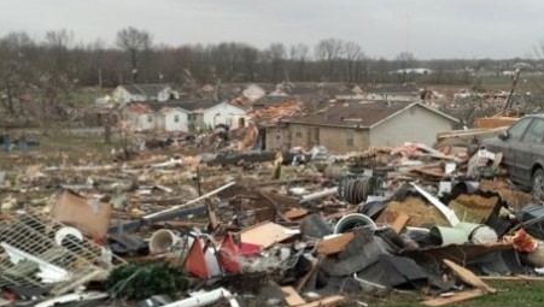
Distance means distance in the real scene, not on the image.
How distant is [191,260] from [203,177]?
641 inches

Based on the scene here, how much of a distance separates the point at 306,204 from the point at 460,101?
50036mm

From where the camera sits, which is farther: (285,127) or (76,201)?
(285,127)

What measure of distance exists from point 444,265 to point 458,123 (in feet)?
133

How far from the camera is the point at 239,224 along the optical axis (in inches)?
430

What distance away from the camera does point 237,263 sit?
24.6 feet

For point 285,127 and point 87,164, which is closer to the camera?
point 87,164

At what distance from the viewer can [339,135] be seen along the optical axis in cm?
5028

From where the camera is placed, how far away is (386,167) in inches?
738

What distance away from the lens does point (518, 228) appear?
9241mm

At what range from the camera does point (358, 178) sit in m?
13.6

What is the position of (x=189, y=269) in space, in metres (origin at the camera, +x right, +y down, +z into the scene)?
(-0.85, 1.20, 7.38)

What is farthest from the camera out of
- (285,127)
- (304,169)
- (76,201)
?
(285,127)

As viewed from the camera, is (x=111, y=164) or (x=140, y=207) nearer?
(x=140, y=207)

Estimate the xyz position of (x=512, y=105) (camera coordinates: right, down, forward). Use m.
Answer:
(11.17, -2.25, 32.79)

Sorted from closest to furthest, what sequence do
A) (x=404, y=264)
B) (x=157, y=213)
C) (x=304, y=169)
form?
(x=404, y=264) < (x=157, y=213) < (x=304, y=169)

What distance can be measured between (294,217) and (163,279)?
184 inches

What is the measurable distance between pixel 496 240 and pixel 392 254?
5.49 feet

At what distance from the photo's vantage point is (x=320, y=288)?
7.09 metres

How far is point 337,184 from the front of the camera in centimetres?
1633

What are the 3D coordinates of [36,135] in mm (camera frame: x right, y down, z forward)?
(-22962, -1759, 69837)

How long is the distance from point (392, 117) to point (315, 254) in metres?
41.8

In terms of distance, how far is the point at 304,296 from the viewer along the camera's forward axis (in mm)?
6773
